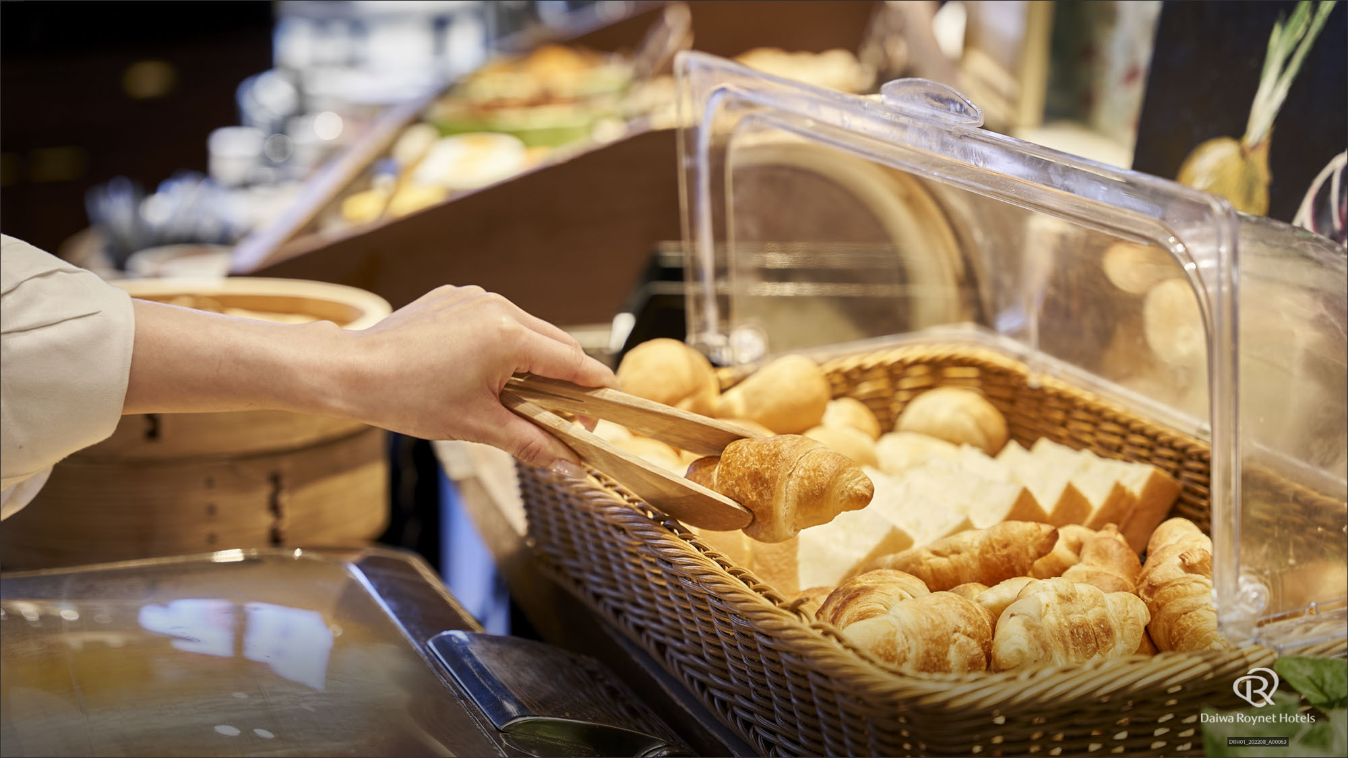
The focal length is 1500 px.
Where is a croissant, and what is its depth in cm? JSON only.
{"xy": [976, 554], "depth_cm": 72.5}
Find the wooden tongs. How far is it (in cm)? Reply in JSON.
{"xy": [623, 461], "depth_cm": 72.5}
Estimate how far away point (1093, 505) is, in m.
0.823
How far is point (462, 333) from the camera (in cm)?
70.6
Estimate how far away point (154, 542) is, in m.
1.001
